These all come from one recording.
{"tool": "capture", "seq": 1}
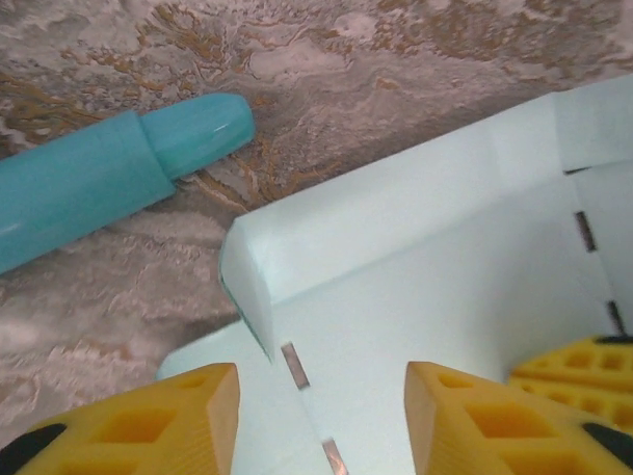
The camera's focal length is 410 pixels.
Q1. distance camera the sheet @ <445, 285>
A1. 0.179 m

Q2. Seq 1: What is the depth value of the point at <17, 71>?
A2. 0.151 m

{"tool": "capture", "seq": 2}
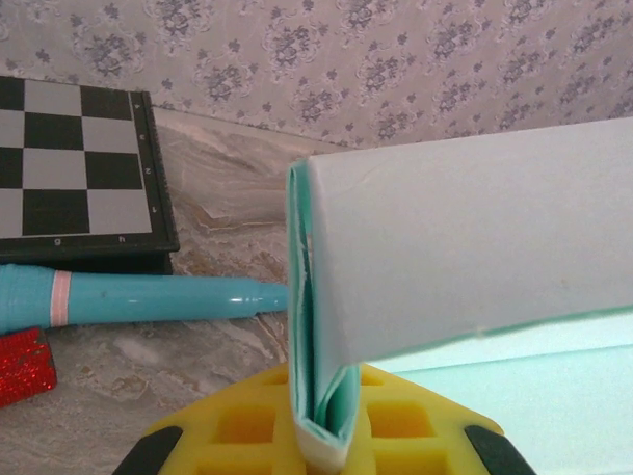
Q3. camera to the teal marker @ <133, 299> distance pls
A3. 0.278 m

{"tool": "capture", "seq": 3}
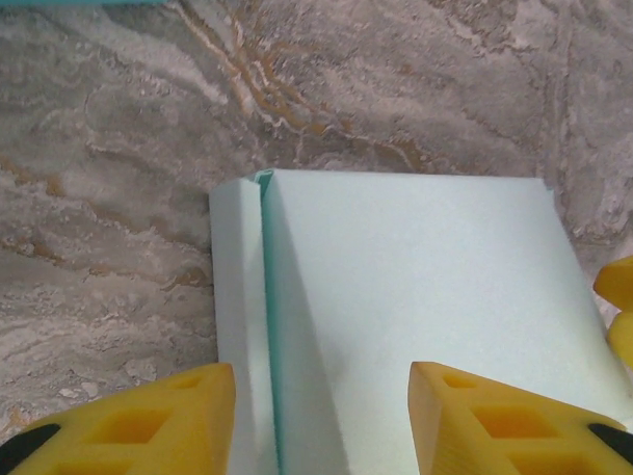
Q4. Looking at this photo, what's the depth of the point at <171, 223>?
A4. 0.140 m

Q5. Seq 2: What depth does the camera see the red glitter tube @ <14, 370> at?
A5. 0.225 m

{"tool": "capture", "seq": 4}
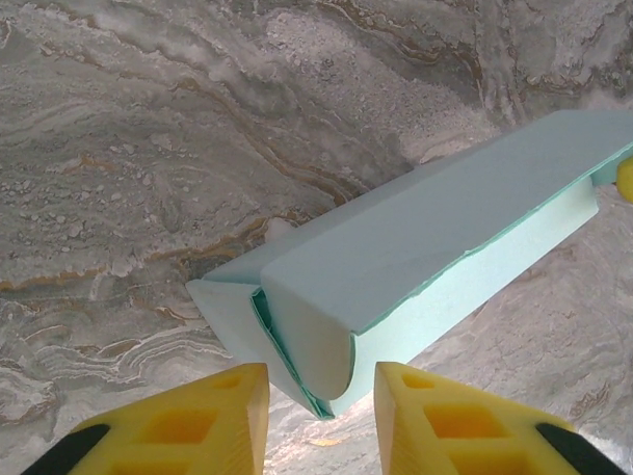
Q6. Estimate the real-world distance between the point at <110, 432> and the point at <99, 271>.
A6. 0.137 m

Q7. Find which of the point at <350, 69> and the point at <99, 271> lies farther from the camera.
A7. The point at <350, 69>

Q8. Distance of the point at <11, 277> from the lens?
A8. 0.167 m

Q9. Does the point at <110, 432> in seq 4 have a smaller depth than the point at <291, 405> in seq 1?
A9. Yep

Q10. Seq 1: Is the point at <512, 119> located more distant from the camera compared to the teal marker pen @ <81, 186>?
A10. Yep

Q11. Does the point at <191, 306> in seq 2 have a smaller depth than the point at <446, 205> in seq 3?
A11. Nope

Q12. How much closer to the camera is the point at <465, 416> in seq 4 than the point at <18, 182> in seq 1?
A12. 0.053 m

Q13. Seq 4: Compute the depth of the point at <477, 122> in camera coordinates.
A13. 0.293 m

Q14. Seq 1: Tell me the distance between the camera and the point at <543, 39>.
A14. 0.183 m

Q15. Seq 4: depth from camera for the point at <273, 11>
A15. 0.234 m

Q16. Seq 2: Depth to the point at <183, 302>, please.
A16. 0.297 m

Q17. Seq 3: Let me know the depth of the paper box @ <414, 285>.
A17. 0.128 m

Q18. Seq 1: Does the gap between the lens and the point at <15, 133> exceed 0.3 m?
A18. Nope

